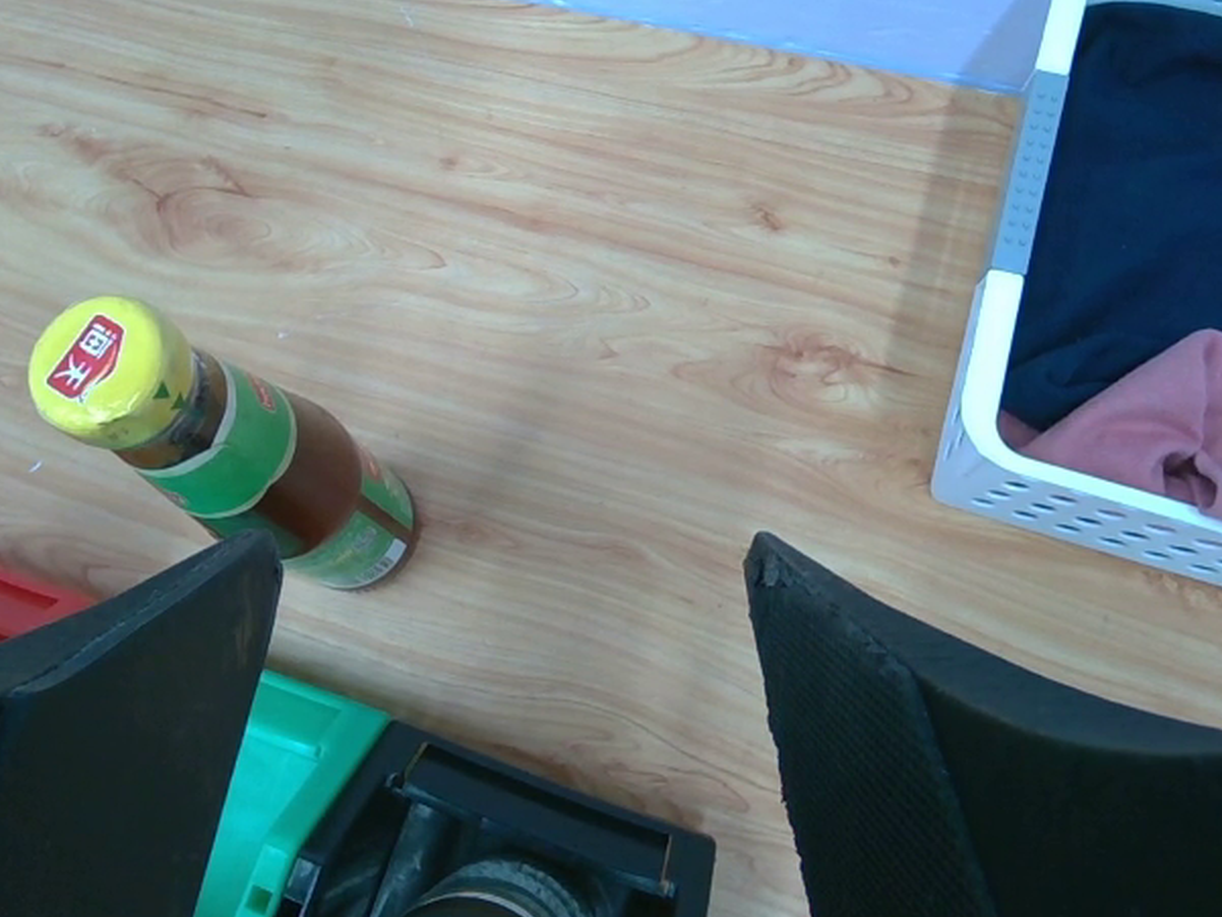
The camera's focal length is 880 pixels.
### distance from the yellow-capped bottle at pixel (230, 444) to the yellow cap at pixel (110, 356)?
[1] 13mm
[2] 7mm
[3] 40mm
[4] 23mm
[3]

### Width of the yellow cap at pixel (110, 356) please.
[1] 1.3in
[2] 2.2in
[1]

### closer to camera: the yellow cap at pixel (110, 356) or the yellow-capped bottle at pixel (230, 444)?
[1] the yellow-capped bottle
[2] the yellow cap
[2]

